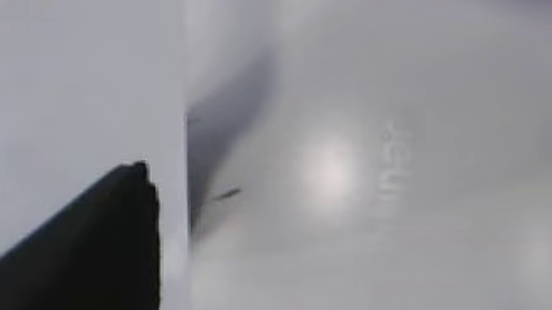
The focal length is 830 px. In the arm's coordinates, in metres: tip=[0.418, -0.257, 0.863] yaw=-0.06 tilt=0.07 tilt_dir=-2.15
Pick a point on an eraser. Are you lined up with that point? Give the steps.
Eraser: pixel (419, 54)
Going straight down, the gripper lands at: (389, 213)
Error right in the picture ≈ 0.003 m
Error up in the picture ≈ 0.025 m
Picture right, in the arm's axes = (cos(yaw), sin(yaw)) = (cos(-0.06), sin(-0.06)) = (0.998, -0.060)
Picture up, in the arm's axes = (-sin(yaw), cos(yaw)) = (0.060, 0.998)
Move = error right × picture right + error up × picture up = 0.003 × (0.998, -0.060) + 0.025 × (0.060, 0.998) = (0.004, 0.025) m
New position = tip + move = (0.418, -0.257) + (0.004, 0.025) = (0.422, -0.232) m
Length of the move = √(0.004² + 0.025²) = 0.025 m
Lined up (within 0.02 m)? 0.025 ≥ 0.02, so no
